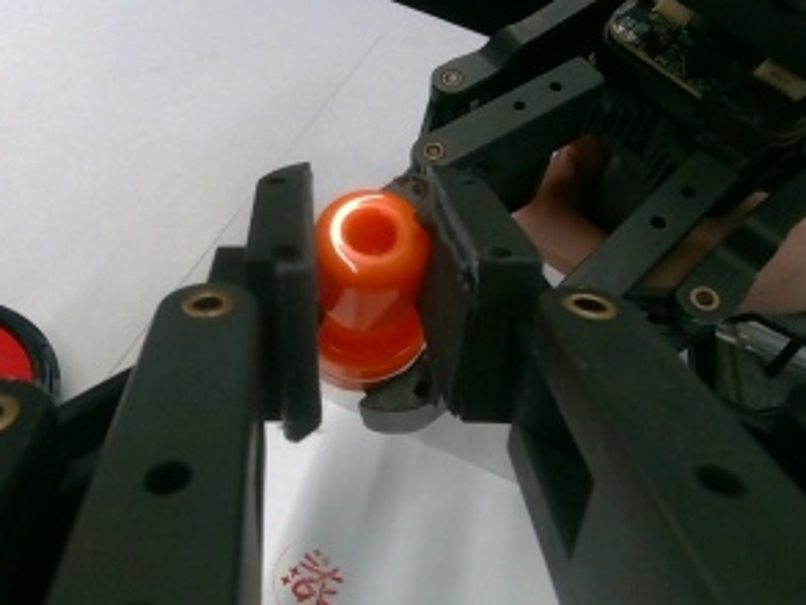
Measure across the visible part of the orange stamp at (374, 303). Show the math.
Actual span ≈ 3.3 cm
Endpoints: (374, 191), (374, 383)
Span in pixels = 383 − 191 = 192 px
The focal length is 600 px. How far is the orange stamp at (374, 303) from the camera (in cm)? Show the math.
Distance = focal length × actual span / span in pixels = 600 × 3.3 / 192 = 10.3 cm
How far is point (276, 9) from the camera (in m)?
0.394
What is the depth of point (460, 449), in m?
0.198
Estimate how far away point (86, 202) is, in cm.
23.7
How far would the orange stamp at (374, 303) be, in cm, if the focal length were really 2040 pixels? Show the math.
Distance = focal length × actual span / span in pixels = 2040 × 3.3 / 192 = 35.1 cm
